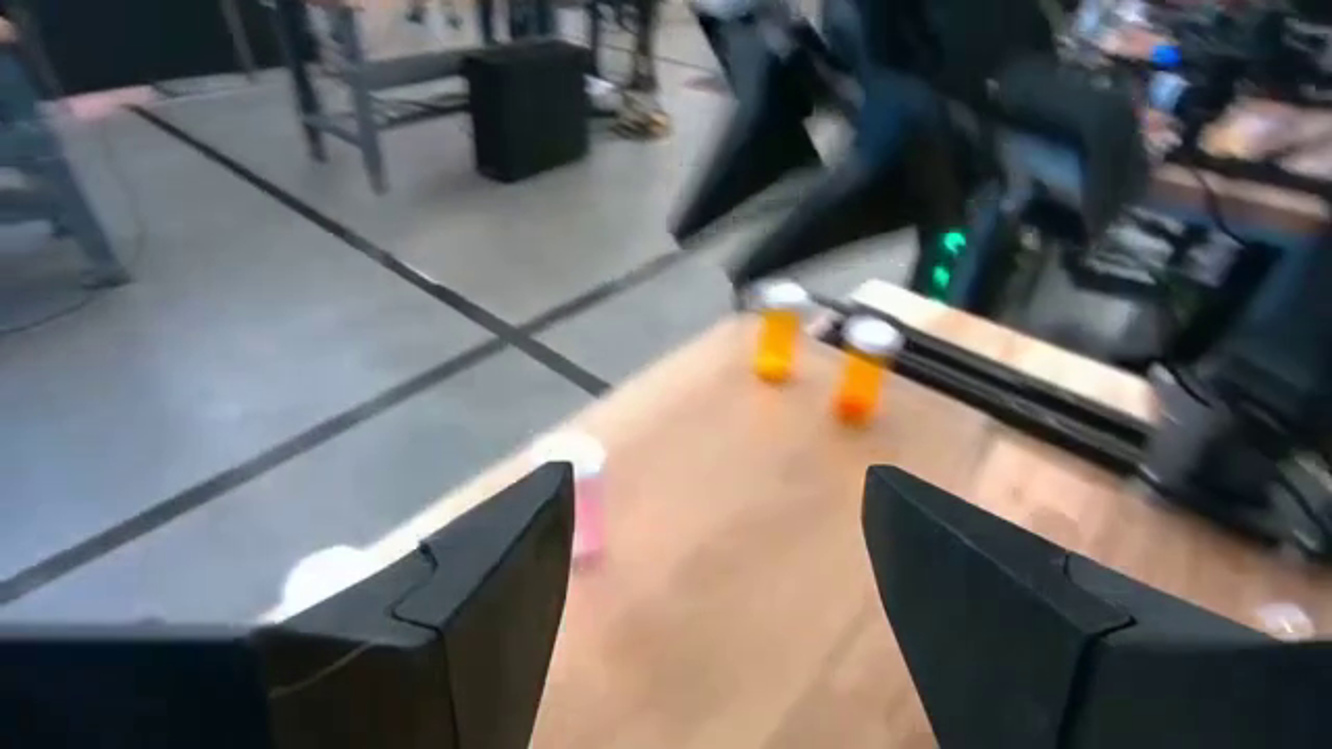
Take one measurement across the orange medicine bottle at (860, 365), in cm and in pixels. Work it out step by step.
True span ≈ 6.4 cm
Endpoints: (840, 418), (878, 321)
Span in pixels = √((878 − 840)² + (418 − 321)²) = 104 px
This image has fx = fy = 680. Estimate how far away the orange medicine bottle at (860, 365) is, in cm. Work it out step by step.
Distance = focal length × true span ÷ span in pixels = 680 × 6.4 ÷ 104 = 41.8 cm
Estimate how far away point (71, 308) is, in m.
2.197
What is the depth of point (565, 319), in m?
2.308
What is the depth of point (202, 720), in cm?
3.5
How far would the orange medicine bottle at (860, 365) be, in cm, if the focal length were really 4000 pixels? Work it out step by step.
Distance = focal length × true span ÷ span in pixels = 4000 × 6.4 ÷ 104 = 246.2 cm
